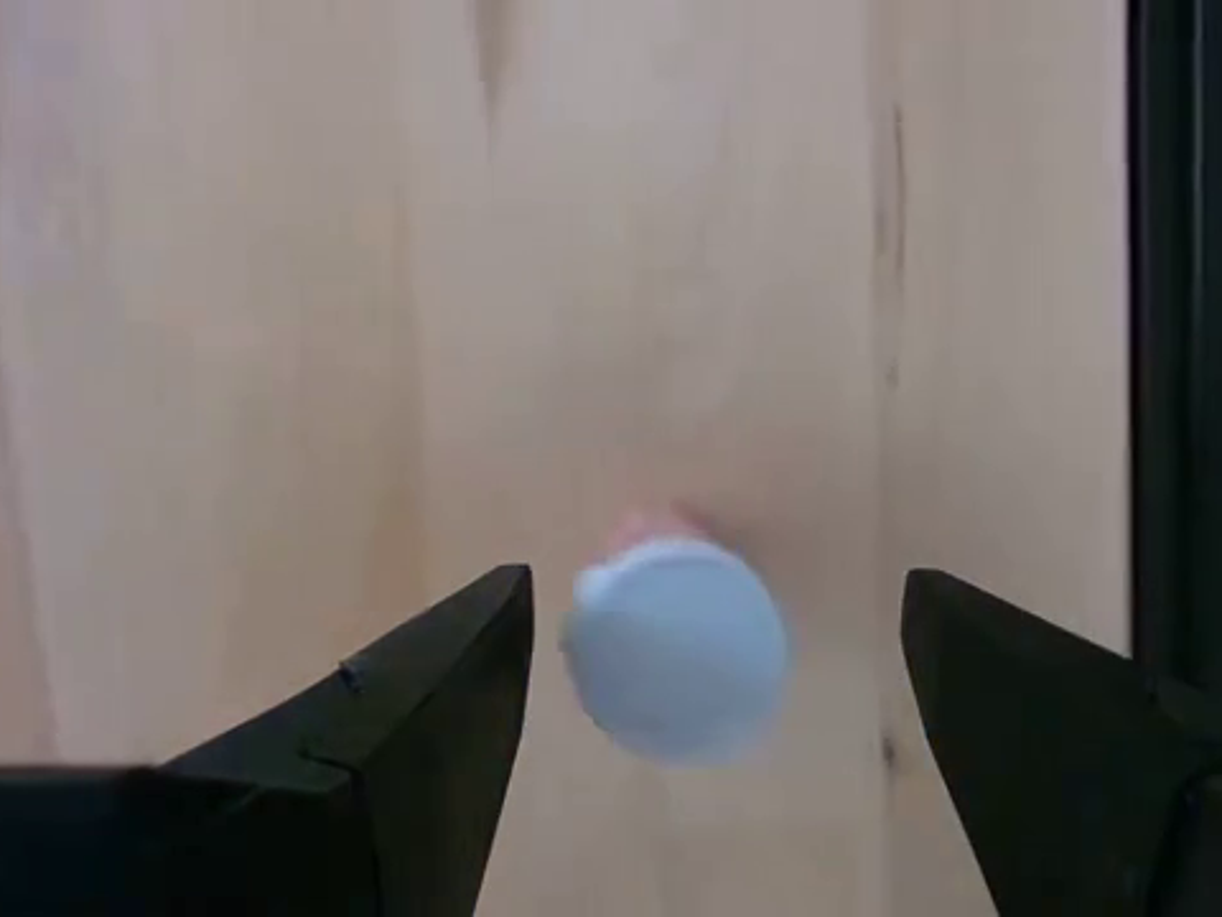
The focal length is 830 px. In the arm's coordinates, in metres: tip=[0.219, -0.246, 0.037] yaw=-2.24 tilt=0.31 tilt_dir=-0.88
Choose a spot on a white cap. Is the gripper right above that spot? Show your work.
White cap: at (675, 653)
Going straight down, the gripper lands at: (735, 609)
Error right in the image: about -0.009 m
Error up in the image: about -0.003 m
Image right, in the arm's axes = (cos(yaw), sin(yaw)) = (cos(-2.24), sin(-2.24)) = (-0.620, -0.784)
Image up, in the arm's axes = (-sin(yaw), cos(yaw)) = (0.784, -0.620)
Move = error right * image right + error up * image up = -0.009 * (-0.620, -0.784) + (-0.003) * (0.784, -0.620) = (0.003, 0.009) m
Target = tip + move = (0.219, -0.246) + (0.003, 0.009) = (0.222, -0.237) m
Length of the move = sqrt(0.003^2 + 0.009^2) = 0.009 m
Lined up (within 0.02 m)? 0.009 < 0.02, so yes
